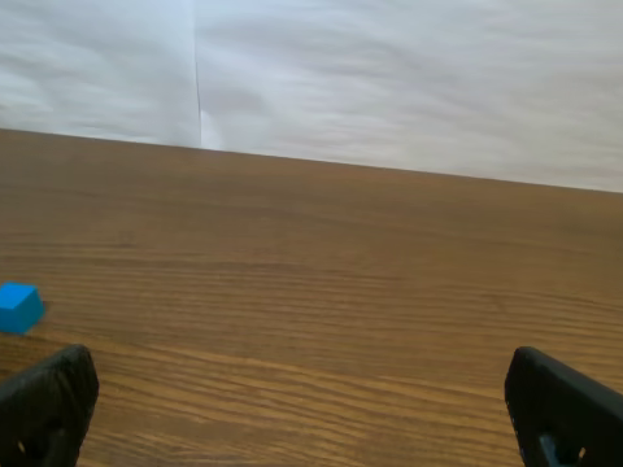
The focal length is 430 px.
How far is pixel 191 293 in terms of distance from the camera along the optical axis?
369 mm

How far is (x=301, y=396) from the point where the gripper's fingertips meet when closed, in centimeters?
20.5

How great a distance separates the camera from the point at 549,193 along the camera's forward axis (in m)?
0.590

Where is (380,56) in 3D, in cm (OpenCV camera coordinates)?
(8.9, -22.8, 55.1)

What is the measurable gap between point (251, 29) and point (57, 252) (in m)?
0.361

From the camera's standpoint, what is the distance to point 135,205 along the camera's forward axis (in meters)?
0.490

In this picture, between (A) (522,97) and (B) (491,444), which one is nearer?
(B) (491,444)

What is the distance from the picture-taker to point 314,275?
403 mm

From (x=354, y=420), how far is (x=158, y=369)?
14.1 centimetres

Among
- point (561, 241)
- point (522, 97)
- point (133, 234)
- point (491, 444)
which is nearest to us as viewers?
point (491, 444)

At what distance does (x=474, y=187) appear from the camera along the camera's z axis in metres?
0.591

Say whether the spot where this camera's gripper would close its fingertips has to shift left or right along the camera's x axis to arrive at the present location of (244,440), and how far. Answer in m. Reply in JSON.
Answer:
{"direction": "left", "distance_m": 0.039}

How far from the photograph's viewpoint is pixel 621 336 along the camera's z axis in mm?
360

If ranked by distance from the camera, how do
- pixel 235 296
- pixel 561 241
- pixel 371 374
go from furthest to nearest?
1. pixel 561 241
2. pixel 235 296
3. pixel 371 374

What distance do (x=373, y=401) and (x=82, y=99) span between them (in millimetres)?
604

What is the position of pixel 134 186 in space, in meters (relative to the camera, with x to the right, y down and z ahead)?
(-0.224, -0.060, 0.530)

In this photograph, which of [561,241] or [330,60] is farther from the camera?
[330,60]

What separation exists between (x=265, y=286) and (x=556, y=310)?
0.262 meters

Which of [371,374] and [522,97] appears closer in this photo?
[371,374]

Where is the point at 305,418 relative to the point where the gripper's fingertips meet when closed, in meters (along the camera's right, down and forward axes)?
(-0.002, 0.088, 0.174)

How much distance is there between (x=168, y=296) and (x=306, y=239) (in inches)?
6.24

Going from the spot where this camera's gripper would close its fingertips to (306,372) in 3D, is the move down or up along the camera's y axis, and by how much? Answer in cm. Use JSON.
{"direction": "down", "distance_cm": 6.9}

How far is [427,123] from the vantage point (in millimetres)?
590

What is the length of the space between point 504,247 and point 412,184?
0.532 feet

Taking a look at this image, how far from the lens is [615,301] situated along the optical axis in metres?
0.400

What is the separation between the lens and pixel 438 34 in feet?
1.736

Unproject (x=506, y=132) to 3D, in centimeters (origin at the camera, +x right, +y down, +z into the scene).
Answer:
(26.5, -13.6, 58.3)
